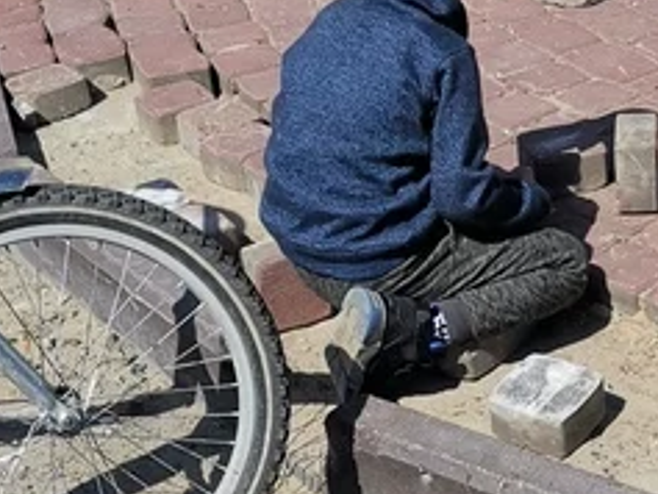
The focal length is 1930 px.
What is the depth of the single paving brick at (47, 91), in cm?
556.6
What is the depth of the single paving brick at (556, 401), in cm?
391.6
